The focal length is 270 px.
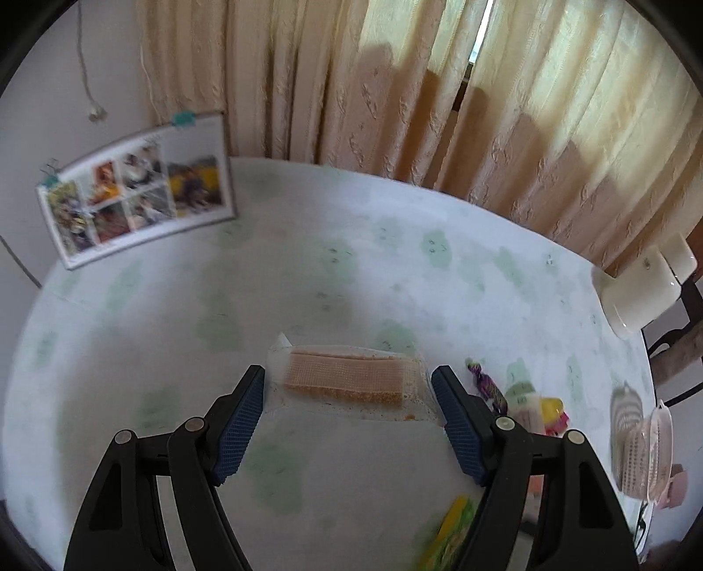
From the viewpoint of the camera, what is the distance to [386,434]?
0.215m

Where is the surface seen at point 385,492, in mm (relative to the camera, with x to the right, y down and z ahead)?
(30, 166, 186)

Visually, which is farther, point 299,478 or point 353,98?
point 353,98

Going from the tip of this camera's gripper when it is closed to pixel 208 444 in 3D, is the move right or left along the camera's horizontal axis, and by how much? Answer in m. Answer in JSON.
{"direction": "left", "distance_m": 0.041}

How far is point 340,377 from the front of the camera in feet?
0.342

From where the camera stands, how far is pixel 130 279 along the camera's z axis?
0.809ft

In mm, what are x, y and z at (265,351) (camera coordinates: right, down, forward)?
(-78, 50, 239)

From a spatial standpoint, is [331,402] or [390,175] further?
[390,175]

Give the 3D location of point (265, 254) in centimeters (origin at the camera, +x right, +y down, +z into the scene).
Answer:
(-9.7, -5.0, 29.7)

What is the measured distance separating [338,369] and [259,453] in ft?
0.484

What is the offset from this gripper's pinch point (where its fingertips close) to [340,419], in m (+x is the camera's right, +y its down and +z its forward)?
(-0.008, 0.070, 0.087)

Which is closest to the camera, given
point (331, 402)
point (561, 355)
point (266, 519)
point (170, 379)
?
point (331, 402)

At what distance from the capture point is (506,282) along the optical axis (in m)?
0.338

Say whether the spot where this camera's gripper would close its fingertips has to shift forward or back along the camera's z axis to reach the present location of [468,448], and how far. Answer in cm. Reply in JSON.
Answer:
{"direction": "back", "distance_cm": 6.1}

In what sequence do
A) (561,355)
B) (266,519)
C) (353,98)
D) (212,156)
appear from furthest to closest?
(353,98) > (561,355) > (212,156) > (266,519)

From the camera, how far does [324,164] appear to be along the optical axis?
0.777m

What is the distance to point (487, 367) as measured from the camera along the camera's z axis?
0.265 metres

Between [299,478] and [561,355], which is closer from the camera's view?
[299,478]

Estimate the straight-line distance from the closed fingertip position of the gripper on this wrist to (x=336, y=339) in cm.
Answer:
12.7

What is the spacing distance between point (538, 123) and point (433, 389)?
0.916 m

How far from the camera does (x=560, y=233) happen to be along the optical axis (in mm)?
781

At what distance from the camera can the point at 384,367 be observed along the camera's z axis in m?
0.106

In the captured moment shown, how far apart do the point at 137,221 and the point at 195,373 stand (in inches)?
8.56

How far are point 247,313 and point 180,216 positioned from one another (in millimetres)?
168

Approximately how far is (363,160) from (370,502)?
909 mm

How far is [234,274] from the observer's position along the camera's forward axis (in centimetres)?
27.7

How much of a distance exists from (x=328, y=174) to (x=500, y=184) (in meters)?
0.740
